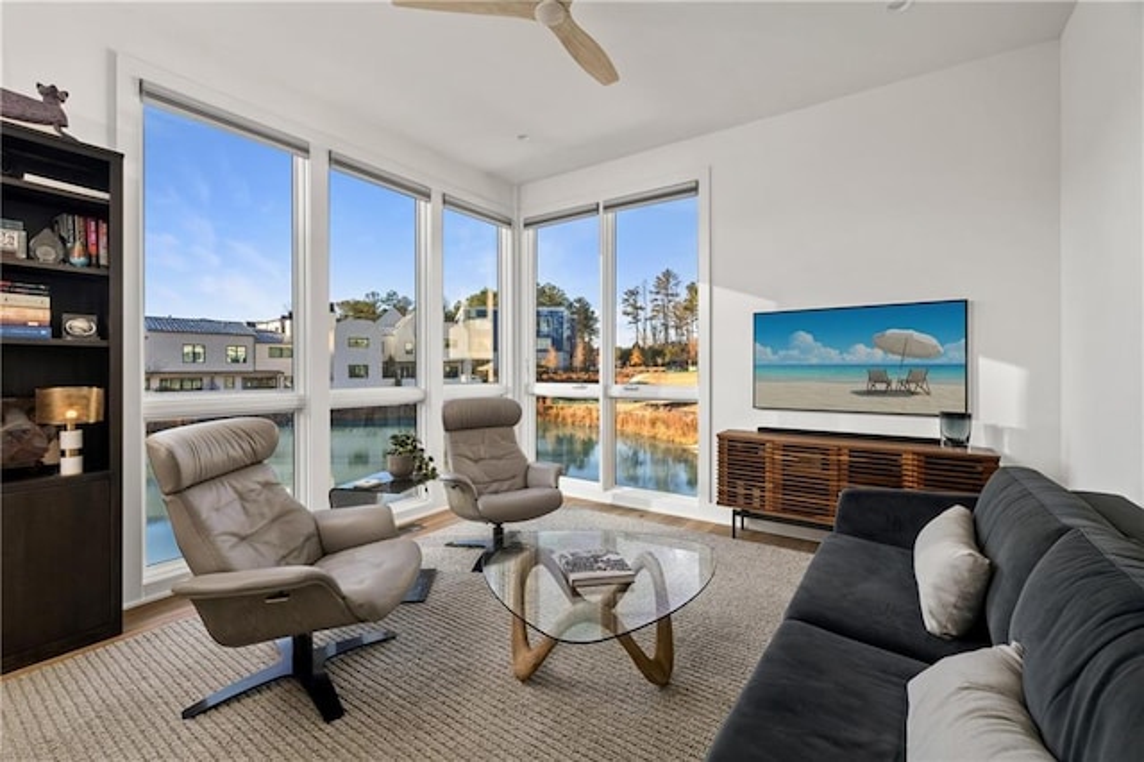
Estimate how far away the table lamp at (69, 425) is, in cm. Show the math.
Edge pixels: (68, 386), (68, 476)
True span ~ 39.6 cm
Apparent span = 476 - 386 = 90 px
Focal length ~ 540 px
Distance from the camera = focal length * true span / apparent span = 540 * 39.6 / 90 = 237.6 cm
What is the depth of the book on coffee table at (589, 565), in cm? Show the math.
Edge pixels: (559, 572), (634, 570)
True span ~ 30.4 cm
Apparent span = sqrt((634 - 559)**2 + (572 - 570)**2) = 75 px
Distance from the camera = focal length * true span / apparent span = 540 * 30.4 / 75 = 218.9 cm
